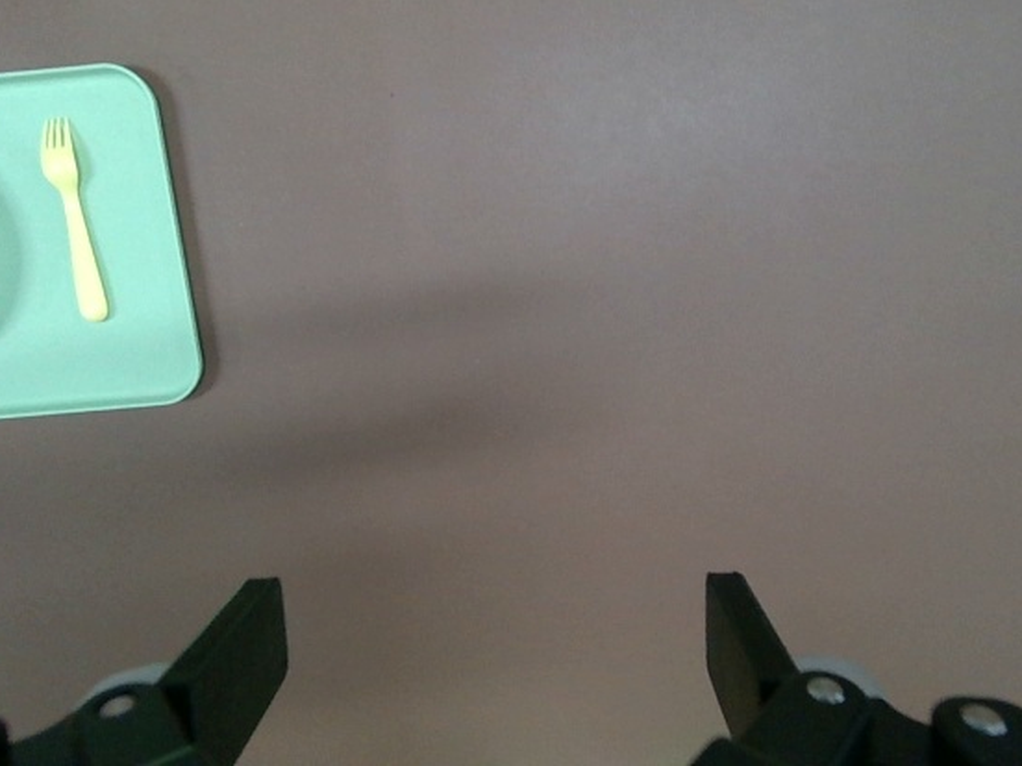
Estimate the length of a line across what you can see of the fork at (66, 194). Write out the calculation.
Actual size ~ 15.7 cm
Edges: (52, 120), (92, 321)
Size in the image = sqrt((92 - 52)**2 + (321 - 120)**2) = 205 px
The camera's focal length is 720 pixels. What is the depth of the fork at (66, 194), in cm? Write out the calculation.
Distance from the camera = focal length * actual size / size in the image = 720 * 15.7 / 205 = 55.1 cm
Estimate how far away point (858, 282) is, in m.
0.557
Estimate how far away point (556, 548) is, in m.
0.601
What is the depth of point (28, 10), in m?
0.533
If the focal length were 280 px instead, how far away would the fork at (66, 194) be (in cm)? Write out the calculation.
Distance from the camera = focal length * actual size / size in the image = 280 * 15.7 / 205 = 21.4 cm
